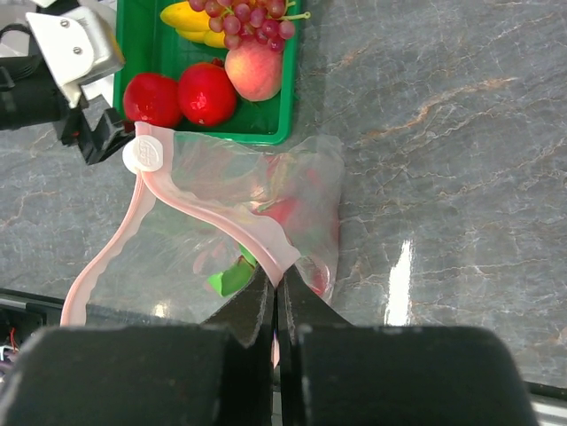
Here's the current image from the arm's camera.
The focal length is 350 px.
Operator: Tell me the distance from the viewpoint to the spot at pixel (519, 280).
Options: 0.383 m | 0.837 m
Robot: 0.383 m
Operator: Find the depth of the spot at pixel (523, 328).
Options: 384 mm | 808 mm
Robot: 384 mm
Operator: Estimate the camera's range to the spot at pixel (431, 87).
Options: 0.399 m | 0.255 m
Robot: 0.399 m
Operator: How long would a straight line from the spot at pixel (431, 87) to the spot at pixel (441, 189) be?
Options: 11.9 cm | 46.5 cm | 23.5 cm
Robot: 11.9 cm
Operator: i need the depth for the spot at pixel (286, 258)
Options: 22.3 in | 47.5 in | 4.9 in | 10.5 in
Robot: 4.9 in
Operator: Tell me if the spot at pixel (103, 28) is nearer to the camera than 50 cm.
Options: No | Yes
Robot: Yes
